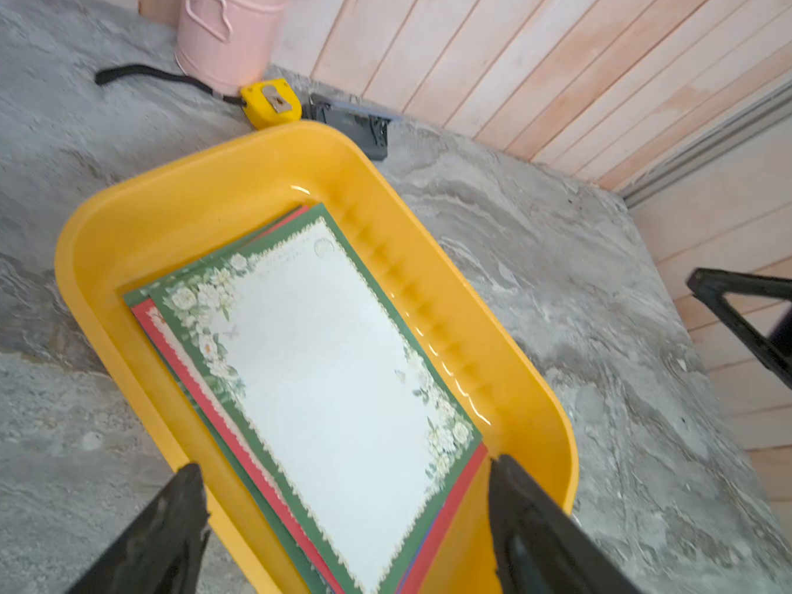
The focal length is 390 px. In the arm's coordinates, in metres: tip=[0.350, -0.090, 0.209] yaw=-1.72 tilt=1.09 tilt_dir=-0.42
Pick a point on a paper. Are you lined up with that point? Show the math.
Paper: pixel (331, 378)
Going straight down, the gripper lands at: (203, 499)
Gap right in the image ≈ 0.082 m
Gap up in the image ≈ 0.077 m
Image right, in the arm's axes = (cos(yaw), sin(yaw)) = (cos(-1.72), sin(-1.72)) = (-0.149, -0.989)
Image up, in the arm's axes = (-sin(yaw), cos(yaw)) = (0.989, -0.149)
Move = gap right × image right + gap up × image up = 0.082 × (-0.149, -0.989) + 0.077 × (0.989, -0.149) = (0.064, -0.093) m
New position = tip + move = (0.350, -0.090) + (0.064, -0.093) = (0.414, -0.183) m
Length of the move = √(0.064² + (-0.093)²) = 0.113 m
Lined up (within 0.02 m)? 0.113 ≥ 0.02, so no
